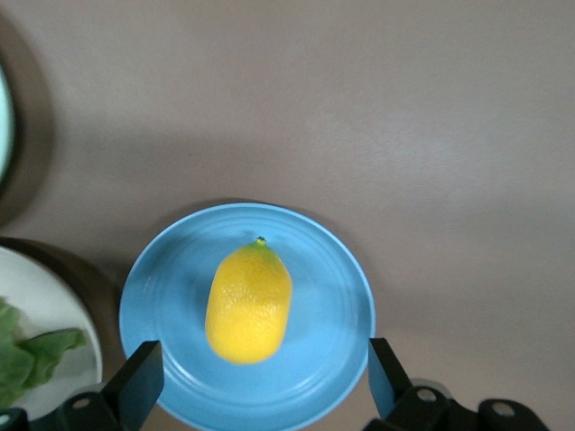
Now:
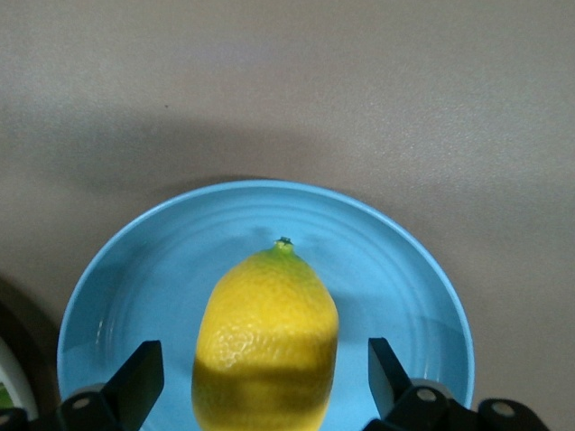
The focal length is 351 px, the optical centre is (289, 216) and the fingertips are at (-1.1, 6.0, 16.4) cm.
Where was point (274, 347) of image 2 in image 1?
[253, 295]
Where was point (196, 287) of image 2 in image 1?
[207, 263]
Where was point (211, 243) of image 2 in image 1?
[216, 239]
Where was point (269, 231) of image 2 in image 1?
[252, 232]
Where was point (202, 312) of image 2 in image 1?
[212, 277]
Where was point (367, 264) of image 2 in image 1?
[313, 254]
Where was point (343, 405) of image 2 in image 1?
[296, 343]
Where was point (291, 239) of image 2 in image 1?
[265, 238]
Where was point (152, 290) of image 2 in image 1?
[179, 265]
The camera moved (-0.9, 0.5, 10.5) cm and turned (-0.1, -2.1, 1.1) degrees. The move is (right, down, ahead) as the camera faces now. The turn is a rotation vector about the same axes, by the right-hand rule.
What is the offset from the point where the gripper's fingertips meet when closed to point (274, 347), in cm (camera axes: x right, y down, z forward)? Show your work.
Match in image 1: (253, 295)
Lens distortion: small
Without the rotation = (253, 295) rotated by (0.1, 2.1, -1.1) degrees = (267, 295)
Shift in y = 295 - 347 = -52 px
Pixels from centre = 295 - 216 = 79 px
Depth = (focal length × move down - pixels from centre × move ahead) / shift = (351 × 0.5 - 79 × 10.5) / (-52) = (175.5 - 829.5) / (-52) = -654 / (-52) = 12.6 cm
Right of the camera = (x - centre x) × depth / focal length = (274 - 289) × 12.6 / 351 = -0.5 cm
Down from the camera = (y - centre y) × depth / focal length = (347 - 216) × 12.6 / 351 = 4.7 cm
Offset = (right, down, depth) - fingertips = (-0.5, 4.7, 12.6) - (-1.1, 6.0, 16.4) = (0.6, -1.3, -3.8) cm
If I closed now, would that point be between the fingertips? maybe
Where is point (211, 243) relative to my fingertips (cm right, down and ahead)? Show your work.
Match in image 1: (216, 239)
Lens distortion: small
Without the rotation = (216, 239) rotated by (0.1, 2.1, -1.1) degrees = (230, 239)
Shift in x = 230 - 211 = 19 px
Pixels from centre = 230 - 289 = -59 px
Depth = (focal length × move right - pixels from centre × move ahead) / shift = (351 × (-0.9) - (-59) × 10.5) / 19 = (-315.9 - (-619.5)) / 19 = 303.6 / 19 = 16.0 cm
Right of the camera = (x - centre x) × depth / focal length = (211 - 289) × 16.0 / 351 = -3.6 cm
Down from the camera = (y - centre y) × depth / focal length = (243 - 216) × 16.0 / 351 = 1.2 cm
Offset = (right, down, depth) - fingertips = (-3.6, 1.2, 16.0) - (-1.1, 6.0, 16.4) = (-2.5, -4.8, -0.4) cm
If I closed now, would that point be between the fingertips? no
